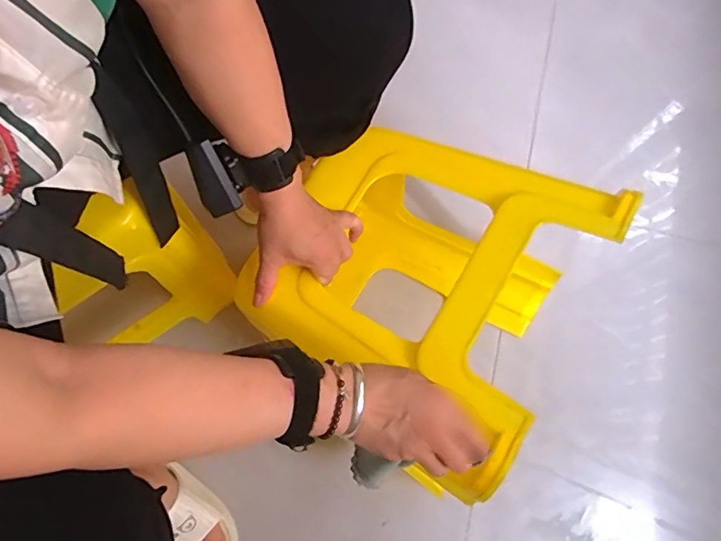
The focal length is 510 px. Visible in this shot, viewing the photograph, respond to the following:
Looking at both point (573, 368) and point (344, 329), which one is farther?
point (573, 368)

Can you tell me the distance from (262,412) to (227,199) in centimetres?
19.8

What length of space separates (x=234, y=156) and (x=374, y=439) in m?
0.259

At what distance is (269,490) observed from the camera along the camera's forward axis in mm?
675

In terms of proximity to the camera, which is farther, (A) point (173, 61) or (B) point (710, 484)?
(B) point (710, 484)

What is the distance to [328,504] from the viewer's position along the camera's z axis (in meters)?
0.684

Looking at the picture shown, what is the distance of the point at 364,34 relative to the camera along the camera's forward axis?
46.4 centimetres

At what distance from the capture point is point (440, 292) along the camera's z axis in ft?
2.577

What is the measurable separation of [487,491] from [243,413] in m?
0.224

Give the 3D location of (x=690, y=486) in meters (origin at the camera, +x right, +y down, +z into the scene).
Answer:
(0.452, 0.298, 0.743)

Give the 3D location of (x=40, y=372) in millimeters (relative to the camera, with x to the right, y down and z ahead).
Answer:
(-166, 53, 252)

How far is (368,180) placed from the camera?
1.791 feet

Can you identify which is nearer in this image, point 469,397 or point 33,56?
point 33,56

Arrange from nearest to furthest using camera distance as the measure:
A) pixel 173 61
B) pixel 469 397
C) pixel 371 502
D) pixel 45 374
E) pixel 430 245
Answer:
pixel 45 374 → pixel 173 61 → pixel 469 397 → pixel 371 502 → pixel 430 245

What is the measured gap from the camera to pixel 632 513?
72.1 centimetres

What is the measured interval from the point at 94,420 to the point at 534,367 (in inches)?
25.44

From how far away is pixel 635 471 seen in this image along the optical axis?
73.6 centimetres

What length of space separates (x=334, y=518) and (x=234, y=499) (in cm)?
13.7

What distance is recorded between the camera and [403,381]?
0.398m

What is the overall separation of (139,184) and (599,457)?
0.690 meters

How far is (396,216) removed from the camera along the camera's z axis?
0.764 metres

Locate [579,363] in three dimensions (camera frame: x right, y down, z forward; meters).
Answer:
(0.317, 0.136, 0.775)

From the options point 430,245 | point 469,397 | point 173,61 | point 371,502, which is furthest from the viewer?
point 430,245
